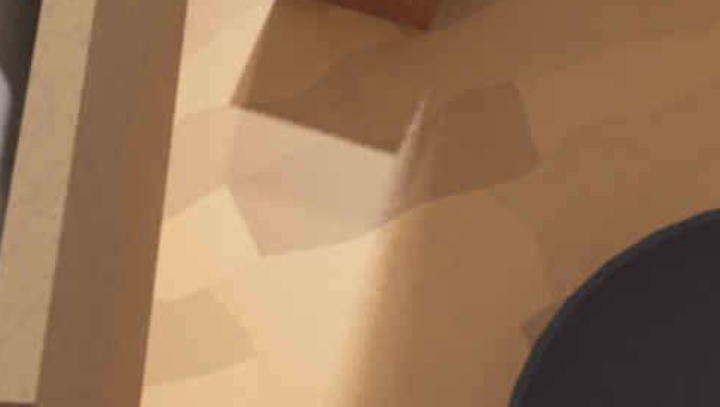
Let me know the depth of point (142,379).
46.2 cm
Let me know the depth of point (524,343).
46.8 cm
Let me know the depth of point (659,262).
44.1 cm
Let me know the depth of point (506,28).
52.1 cm
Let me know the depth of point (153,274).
47.7 cm
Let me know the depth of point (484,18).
52.3 cm
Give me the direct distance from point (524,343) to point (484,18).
11.1 cm
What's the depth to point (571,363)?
43.4 cm
